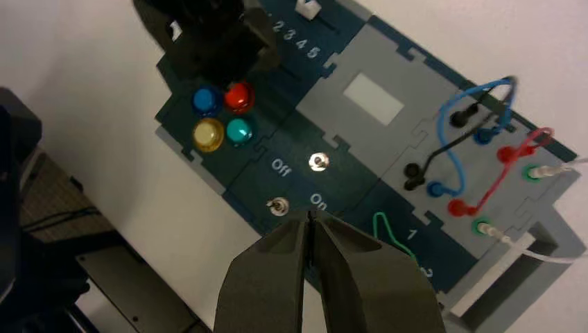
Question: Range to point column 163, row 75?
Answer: around 12.0 inches

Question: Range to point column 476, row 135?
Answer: around 9.3 inches

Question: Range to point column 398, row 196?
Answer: around 9.8 inches

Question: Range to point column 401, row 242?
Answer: around 9.7 inches

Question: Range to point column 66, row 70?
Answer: around 17.5 inches

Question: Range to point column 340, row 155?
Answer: around 10.3 inches

